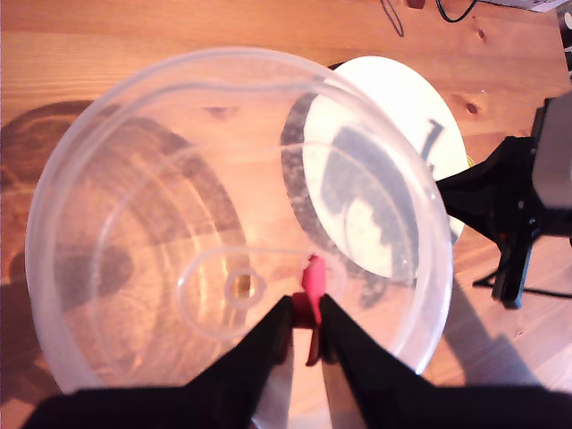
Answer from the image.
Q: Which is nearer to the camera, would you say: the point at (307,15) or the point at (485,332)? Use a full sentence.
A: In the depth comparison of the point at (307,15) and the point at (485,332), the closer one is the point at (307,15).
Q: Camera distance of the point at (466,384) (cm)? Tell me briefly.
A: The depth of the point at (466,384) is 41.0 centimetres.
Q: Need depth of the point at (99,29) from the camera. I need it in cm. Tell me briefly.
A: The point at (99,29) sits 26.5 centimetres from the camera.
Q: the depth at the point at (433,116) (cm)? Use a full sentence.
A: The point at (433,116) lies at roughly 41.6 centimetres from the camera.
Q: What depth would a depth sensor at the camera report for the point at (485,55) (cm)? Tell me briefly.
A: The point at (485,55) sits 48.8 centimetres from the camera.
